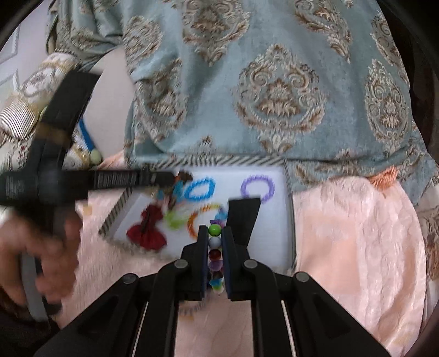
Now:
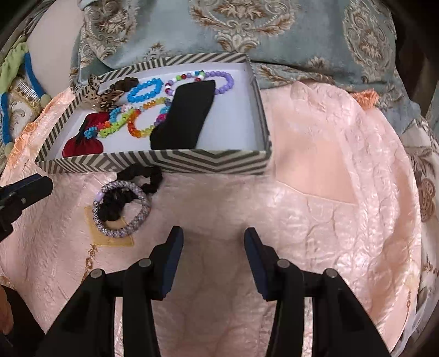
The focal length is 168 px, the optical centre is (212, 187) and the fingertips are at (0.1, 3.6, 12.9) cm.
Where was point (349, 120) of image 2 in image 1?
[368, 212]
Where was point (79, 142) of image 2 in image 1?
[144, 233]
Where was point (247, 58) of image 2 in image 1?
[285, 161]
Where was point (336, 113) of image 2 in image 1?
[357, 209]
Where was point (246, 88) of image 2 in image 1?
[284, 197]
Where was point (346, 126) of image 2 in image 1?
[365, 219]
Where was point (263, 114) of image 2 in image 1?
[294, 235]
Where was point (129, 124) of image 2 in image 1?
[189, 225]
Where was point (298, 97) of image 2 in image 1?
[326, 197]
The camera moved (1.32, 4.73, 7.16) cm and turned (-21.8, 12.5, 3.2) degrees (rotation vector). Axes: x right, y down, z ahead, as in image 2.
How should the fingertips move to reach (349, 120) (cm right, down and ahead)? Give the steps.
In image 1: (368, 212)
Lens distortion: too large to triangulate
Depth by eye ≈ 17.8 cm
Right of the camera ≈ 21.2 cm
Down from the camera ≈ -10.4 cm
Offset = (right, down, depth) - fingertips = (21.2, -10.4, 17.8) - (0.1, 3.6, 12.9) = (21.1, -14.0, 4.9) cm
Between the fingers? no
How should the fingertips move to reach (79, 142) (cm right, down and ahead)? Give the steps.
In image 1: (144, 233)
Lens distortion: too large to triangulate
Depth by eye ≈ 17.4 cm
Right of the camera ≈ -18.4 cm
Down from the camera ≈ -6.3 cm
Offset = (right, down, depth) - fingertips = (-18.4, -6.3, 17.4) - (0.1, 3.6, 12.9) = (-18.5, -9.9, 4.5) cm
Between the fingers? no
